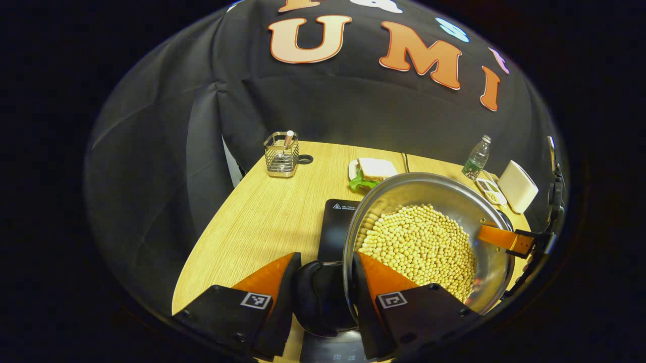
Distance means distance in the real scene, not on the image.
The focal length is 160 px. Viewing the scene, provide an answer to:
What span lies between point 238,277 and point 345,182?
14.09 inches

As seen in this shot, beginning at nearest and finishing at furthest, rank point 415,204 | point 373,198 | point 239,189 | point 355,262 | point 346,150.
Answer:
point 355,262 → point 373,198 → point 415,204 → point 239,189 → point 346,150

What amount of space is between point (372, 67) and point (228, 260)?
2.451 feet

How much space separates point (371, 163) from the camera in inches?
17.94

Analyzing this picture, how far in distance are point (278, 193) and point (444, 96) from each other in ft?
2.396

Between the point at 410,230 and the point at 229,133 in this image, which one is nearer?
the point at 410,230

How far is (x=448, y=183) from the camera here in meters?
0.205

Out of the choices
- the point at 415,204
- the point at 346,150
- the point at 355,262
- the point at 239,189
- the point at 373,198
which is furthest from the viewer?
the point at 346,150

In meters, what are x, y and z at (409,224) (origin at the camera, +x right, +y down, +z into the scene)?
(0.125, 0.068, 0.201)

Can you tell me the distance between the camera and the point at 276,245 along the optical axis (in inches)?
10.27

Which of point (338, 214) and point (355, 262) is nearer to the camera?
point (355, 262)

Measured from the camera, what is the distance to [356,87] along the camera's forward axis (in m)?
0.495

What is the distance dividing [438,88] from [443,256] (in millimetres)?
652

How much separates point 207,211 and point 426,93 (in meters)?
1.030

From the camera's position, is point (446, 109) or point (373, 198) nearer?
point (373, 198)

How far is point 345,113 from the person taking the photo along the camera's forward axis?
572mm

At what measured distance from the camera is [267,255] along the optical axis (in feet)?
0.790

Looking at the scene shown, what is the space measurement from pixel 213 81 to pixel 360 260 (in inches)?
31.93

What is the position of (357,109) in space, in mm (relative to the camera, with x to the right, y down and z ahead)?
(136, -320, 552)

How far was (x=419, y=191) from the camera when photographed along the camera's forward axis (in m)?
0.221

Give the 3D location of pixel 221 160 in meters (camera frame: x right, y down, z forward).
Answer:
(-0.425, -0.107, 0.581)

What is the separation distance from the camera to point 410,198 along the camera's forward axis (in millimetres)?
224

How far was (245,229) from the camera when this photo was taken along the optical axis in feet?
0.925
